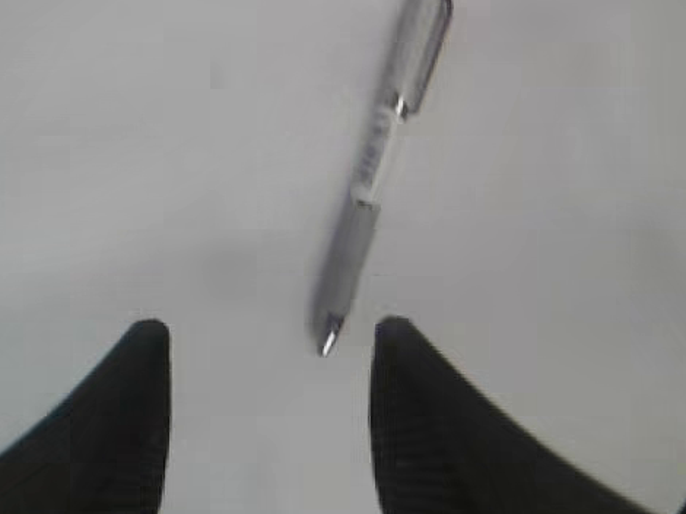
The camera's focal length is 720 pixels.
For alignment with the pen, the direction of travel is right.
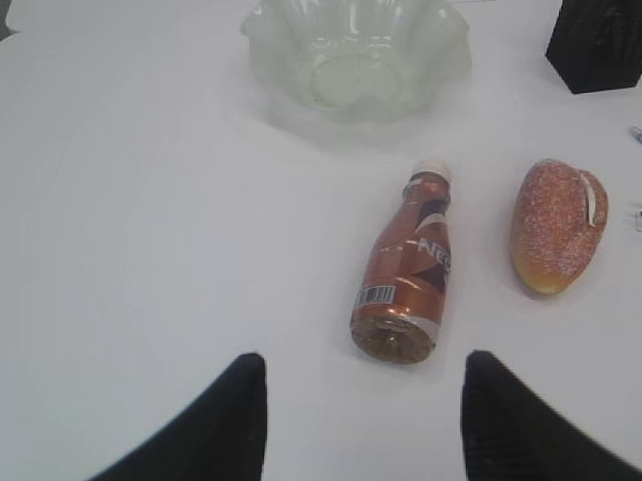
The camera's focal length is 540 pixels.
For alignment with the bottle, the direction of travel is right.
